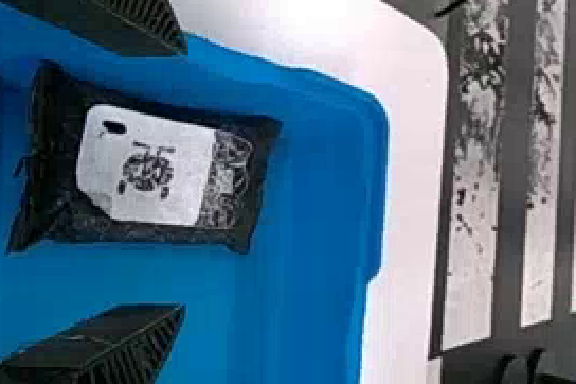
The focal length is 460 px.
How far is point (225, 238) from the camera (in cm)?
28.1
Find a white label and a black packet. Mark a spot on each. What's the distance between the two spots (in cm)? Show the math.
White label: pixel (145, 155), depth ≈ 23.3 cm
Black packet: pixel (60, 217), depth ≈ 21.9 cm
Difference in the image plane ≈ 4.6 cm
Depth difference = 23.3 − 21.9 = 1.4 cm
Distance = √(difference in the image plane² + depth difference²) = √(4.6² + 1.4²) = 4.8 cm
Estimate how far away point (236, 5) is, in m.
0.314
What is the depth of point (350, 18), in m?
0.393
